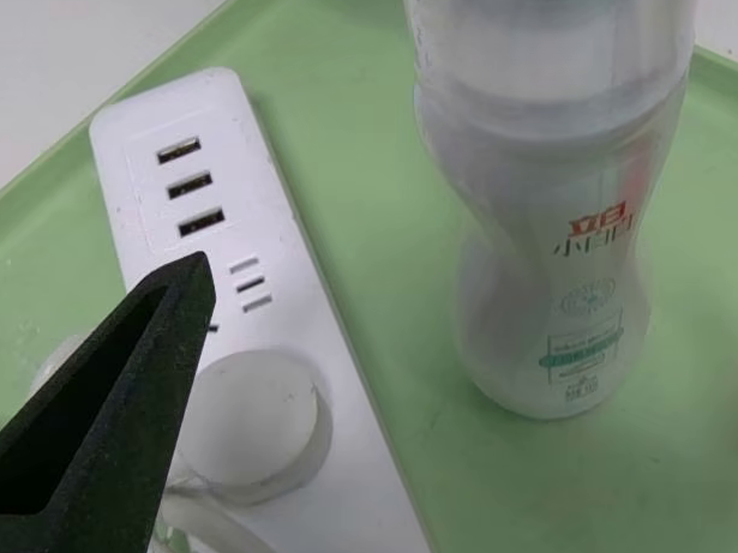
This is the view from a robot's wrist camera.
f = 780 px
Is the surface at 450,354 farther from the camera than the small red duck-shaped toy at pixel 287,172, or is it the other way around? not in the image
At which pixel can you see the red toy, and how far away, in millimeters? no red toy in this image
power strip visible? Yes or no? yes
